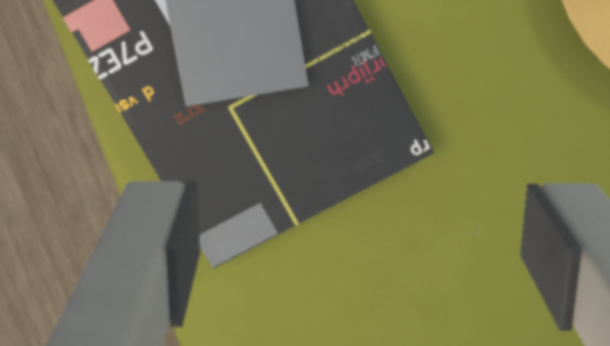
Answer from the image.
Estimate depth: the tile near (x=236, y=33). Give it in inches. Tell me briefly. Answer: The range from the camera to the tile near (x=236, y=33) is 14.6 in.
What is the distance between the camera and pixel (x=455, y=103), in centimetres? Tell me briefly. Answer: The distance between the lens and pixel (x=455, y=103) is 39.8 cm.
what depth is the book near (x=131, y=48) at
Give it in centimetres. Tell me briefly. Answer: The estimated depth of the book near (x=131, y=48) from the camera is 37.6 cm.
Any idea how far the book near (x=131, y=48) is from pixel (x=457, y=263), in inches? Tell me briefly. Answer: The distance of the book near (x=131, y=48) from pixel (x=457, y=263) is about 7.6 in.
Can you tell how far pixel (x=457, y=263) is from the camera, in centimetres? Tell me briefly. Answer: Pixel (x=457, y=263) sits 42.0 cm from the camera.
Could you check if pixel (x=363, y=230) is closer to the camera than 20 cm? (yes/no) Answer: No
